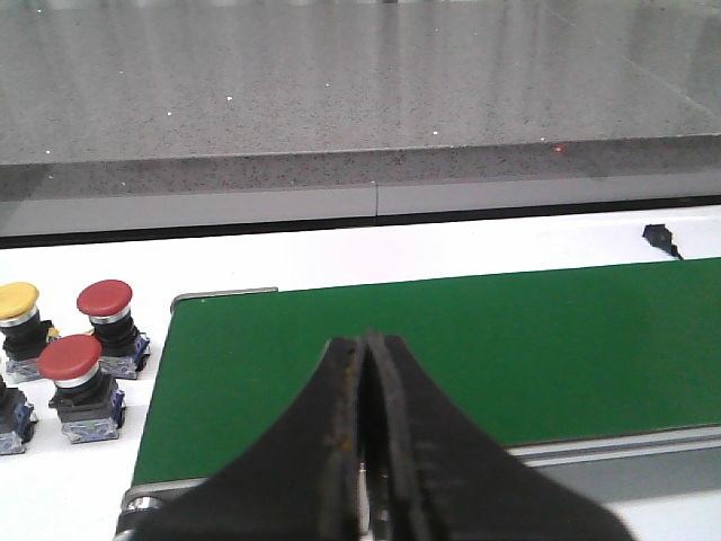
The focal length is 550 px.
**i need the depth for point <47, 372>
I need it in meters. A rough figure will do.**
0.35

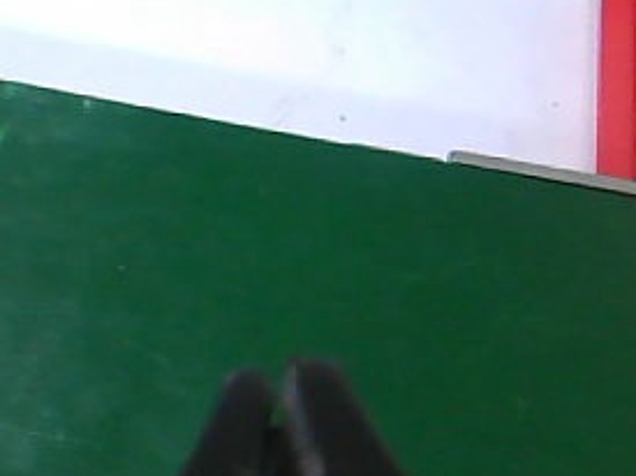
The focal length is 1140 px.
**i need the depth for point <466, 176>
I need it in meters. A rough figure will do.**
0.36

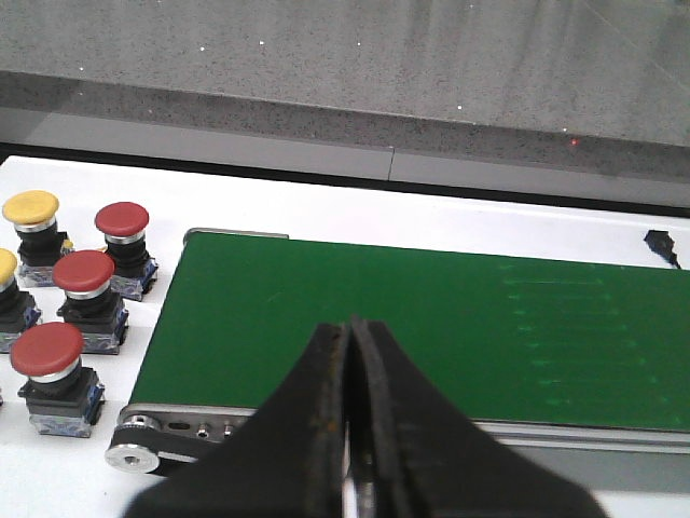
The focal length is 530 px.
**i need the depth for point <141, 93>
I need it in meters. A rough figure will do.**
0.54

